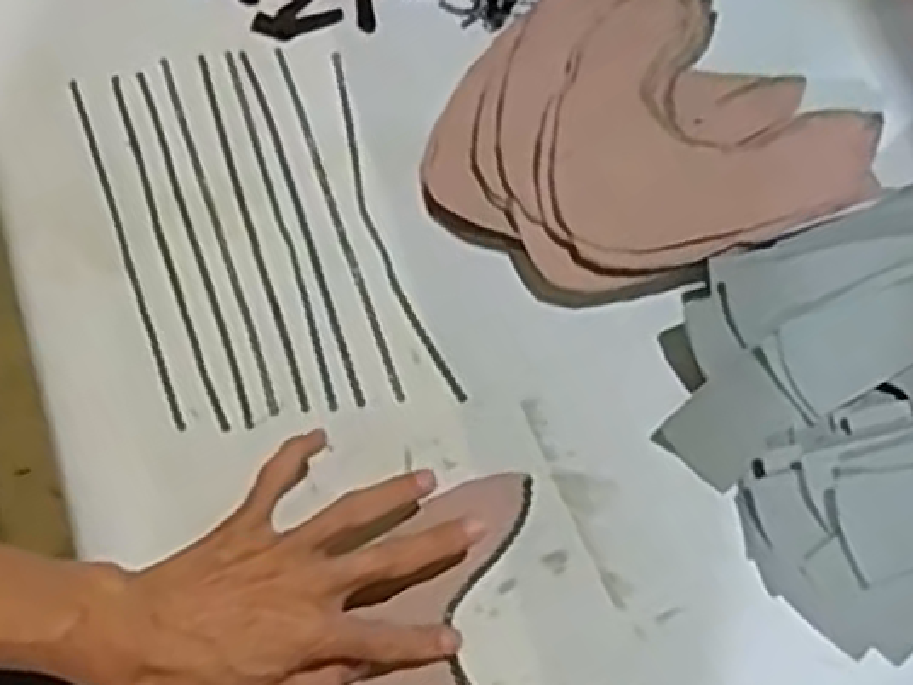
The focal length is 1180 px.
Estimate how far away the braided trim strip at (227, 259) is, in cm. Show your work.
Edges: (163, 62), (277, 413)
Actual span ≈ 22.0 cm
Span in the image = √((277 − 163)² + (413 − 62)²) = 369 px
Distance from the camera = focal length × actual span ÷ span in the image = 1180 × 22.0 ÷ 369 = 70.4 cm
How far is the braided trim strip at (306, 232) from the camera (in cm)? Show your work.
Edges: (246, 57), (362, 406)
Actual span ≈ 21.7 cm
Span in the image = √((362 − 246)² + (406 − 57)²) = 368 px
Distance from the camera = focal length × actual span ÷ span in the image = 1180 × 21.7 ÷ 368 = 69.6 cm
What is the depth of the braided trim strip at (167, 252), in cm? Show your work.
Edges: (116, 82), (228, 431)
Actual span ≈ 21.8 cm
Span in the image = √((228 − 116)² + (431 − 82)²) = 367 px
Distance from the camera = focal length × actual span ÷ span in the image = 1180 × 21.8 ÷ 367 = 70.1 cm
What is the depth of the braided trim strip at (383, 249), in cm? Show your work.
Edges: (333, 58), (460, 403)
Actual span ≈ 21.7 cm
Span in the image = √((460 − 333)² + (403 − 58)²) = 368 px
Distance from the camera = focal length × actual span ÷ span in the image = 1180 × 21.7 ÷ 368 = 69.6 cm
